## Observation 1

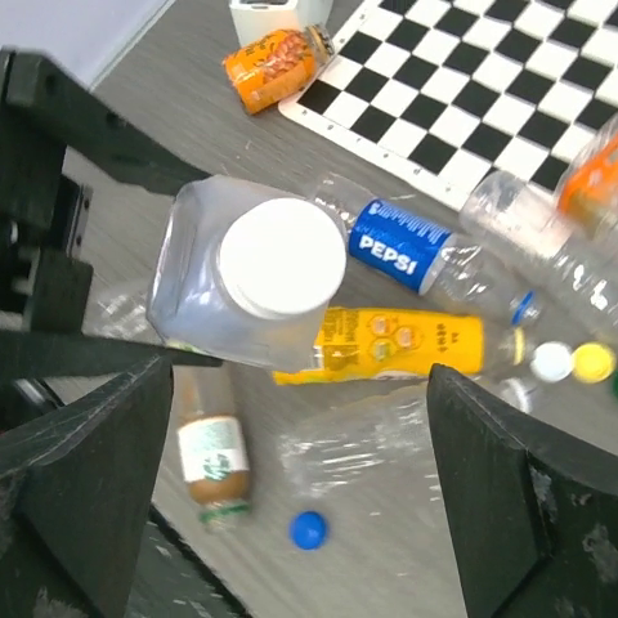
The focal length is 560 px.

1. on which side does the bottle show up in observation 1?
Right
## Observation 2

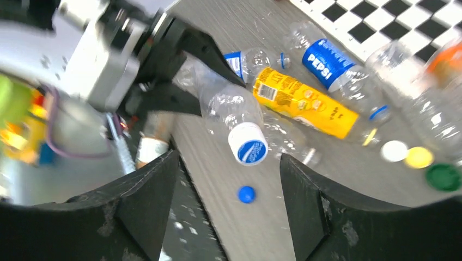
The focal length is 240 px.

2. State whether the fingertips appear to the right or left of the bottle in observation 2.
Left
